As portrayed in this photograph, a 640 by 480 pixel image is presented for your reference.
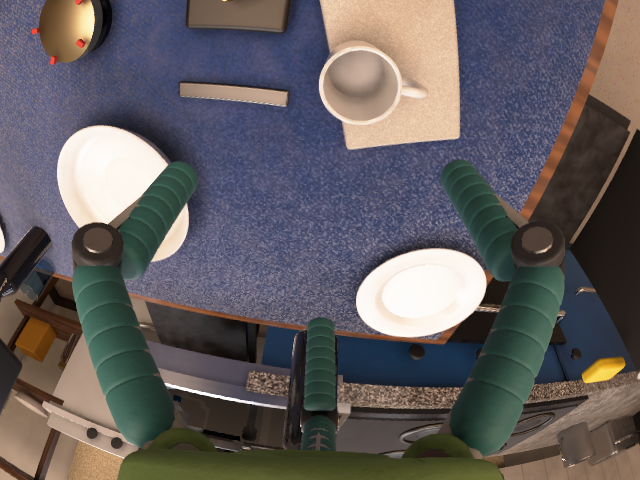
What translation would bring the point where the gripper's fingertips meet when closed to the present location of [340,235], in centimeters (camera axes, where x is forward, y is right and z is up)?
(41.2, 3.4, 0.6)

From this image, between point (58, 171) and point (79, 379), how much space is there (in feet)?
4.32

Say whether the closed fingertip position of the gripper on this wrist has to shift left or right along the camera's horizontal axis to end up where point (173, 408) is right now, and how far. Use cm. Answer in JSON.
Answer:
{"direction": "left", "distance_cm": 2.9}

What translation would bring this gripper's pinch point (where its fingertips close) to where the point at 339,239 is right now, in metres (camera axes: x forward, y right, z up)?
(0.417, 0.033, -0.001)

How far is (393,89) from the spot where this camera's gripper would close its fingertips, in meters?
0.24

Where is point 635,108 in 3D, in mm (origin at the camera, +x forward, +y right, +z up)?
(936, 1475, 615)

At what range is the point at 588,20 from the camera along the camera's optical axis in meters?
0.27

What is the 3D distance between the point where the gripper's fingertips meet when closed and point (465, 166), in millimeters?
61

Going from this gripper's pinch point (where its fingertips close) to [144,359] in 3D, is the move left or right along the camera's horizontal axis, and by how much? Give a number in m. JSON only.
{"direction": "left", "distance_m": 0.036}

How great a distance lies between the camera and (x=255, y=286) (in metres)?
0.63

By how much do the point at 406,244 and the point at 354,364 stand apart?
400mm

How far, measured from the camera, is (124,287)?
0.223 feet

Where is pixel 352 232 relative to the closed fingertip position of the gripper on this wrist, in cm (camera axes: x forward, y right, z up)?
(40.6, 5.4, 1.1)

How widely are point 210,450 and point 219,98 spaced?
0.43 m

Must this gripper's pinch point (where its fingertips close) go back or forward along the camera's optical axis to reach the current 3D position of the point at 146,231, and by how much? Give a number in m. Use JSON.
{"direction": "back", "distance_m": 0.050}

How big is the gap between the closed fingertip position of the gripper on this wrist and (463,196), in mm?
59

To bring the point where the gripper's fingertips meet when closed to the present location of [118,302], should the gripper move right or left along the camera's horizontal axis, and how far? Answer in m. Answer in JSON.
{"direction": "left", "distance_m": 0.045}

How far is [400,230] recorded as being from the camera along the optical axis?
528mm

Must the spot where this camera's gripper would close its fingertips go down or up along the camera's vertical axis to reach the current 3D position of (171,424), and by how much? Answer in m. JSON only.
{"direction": "down", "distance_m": 0.038}

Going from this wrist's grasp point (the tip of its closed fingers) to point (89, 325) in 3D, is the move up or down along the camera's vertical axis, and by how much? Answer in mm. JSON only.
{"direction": "down", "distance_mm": 20}
